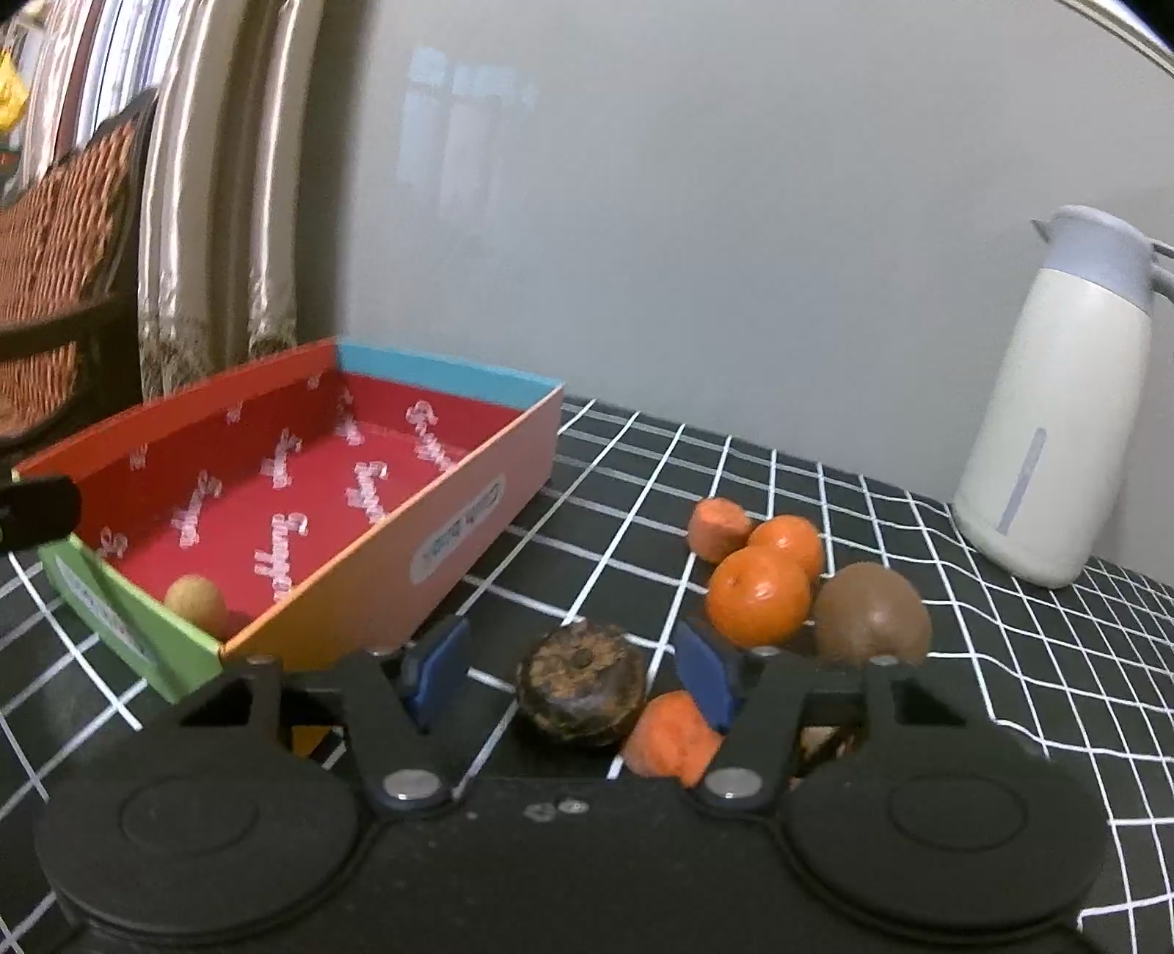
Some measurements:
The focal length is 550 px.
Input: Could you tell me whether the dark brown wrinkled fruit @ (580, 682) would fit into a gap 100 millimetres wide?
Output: yes
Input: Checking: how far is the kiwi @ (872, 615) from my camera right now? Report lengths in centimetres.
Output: 18.3 centimetres
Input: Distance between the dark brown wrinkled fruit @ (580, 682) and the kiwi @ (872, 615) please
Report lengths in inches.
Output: 4.5 inches
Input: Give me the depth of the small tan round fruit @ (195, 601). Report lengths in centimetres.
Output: 15.1 centimetres
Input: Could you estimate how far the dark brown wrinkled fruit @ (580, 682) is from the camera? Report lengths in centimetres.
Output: 15.9 centimetres
